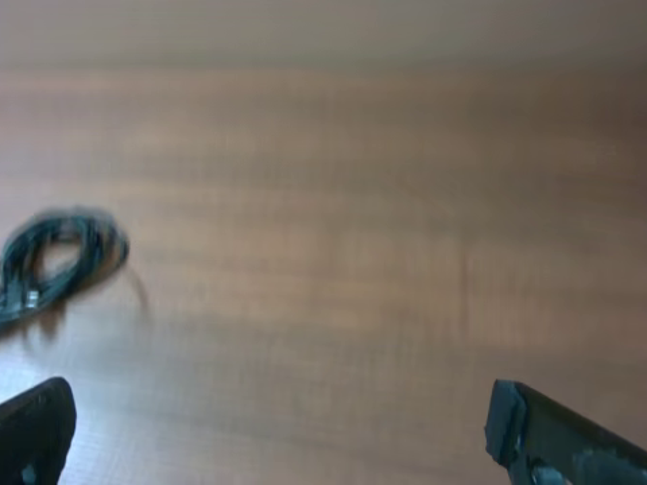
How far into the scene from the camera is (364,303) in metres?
0.325

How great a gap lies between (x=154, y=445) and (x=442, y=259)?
0.801ft

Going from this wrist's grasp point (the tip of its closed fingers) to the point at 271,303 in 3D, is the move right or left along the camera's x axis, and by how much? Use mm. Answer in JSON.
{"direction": "left", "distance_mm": 31}

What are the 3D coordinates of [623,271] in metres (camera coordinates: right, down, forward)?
(0.223, 0.022, 0.343)

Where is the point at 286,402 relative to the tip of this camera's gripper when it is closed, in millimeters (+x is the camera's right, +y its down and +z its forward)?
(-16, 66, 180)

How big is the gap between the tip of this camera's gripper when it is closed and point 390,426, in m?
0.192

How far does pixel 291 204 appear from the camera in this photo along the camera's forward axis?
40.0 cm

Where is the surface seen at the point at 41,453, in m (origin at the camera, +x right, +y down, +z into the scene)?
(-0.054, 0.040, 0.078)

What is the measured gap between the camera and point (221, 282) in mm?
339

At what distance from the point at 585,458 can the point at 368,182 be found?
0.359 meters

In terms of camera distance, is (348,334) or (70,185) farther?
(70,185)

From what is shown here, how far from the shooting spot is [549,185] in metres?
0.412

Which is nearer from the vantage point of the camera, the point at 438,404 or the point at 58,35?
the point at 438,404

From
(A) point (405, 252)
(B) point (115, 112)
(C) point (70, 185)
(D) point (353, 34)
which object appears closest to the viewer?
(A) point (405, 252)

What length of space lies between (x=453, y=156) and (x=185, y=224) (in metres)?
0.268

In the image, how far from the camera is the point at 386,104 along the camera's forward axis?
1.686 feet

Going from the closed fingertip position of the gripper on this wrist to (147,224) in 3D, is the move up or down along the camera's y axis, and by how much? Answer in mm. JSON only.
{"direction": "up", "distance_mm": 51}

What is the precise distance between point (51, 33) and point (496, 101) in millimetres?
592

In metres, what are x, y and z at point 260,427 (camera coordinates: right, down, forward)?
(-0.038, 0.113, 0.264)

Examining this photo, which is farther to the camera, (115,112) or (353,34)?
(353,34)

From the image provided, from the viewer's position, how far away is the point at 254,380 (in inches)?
11.18

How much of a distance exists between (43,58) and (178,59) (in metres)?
0.208

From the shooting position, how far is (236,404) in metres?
0.273

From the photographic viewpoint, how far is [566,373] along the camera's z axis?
287mm

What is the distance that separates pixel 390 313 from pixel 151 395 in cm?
17.2

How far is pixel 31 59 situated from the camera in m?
0.605

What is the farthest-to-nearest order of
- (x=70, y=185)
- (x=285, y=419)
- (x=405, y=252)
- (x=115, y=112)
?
1. (x=115, y=112)
2. (x=70, y=185)
3. (x=405, y=252)
4. (x=285, y=419)
